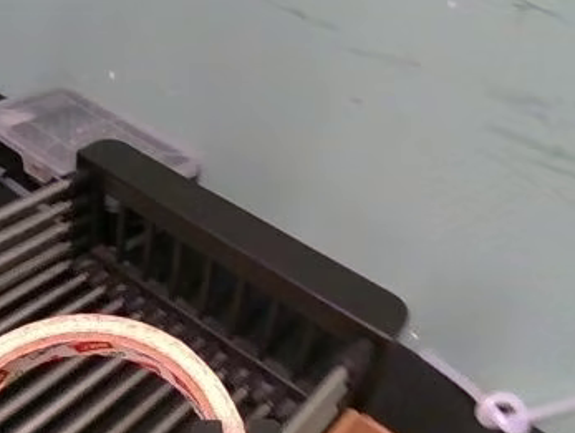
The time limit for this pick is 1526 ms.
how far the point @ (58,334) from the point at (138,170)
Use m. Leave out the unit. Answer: 0.205
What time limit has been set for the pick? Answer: 1526 ms
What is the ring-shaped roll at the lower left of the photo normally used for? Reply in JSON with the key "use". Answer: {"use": "sticking or sealing things together"}
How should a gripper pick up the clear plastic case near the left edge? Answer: Grip it gently by its sides and keep it level so that the thin plastic isn't crushed.
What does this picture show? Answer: A black ribbed rack or tray with a roll of tape over it sits on a pale grey-green surface, with a clear plastic case behind it and a small white loop at the lower right.
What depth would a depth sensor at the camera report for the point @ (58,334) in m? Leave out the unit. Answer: 0.184
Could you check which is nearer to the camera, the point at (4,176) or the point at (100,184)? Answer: point at (100,184)
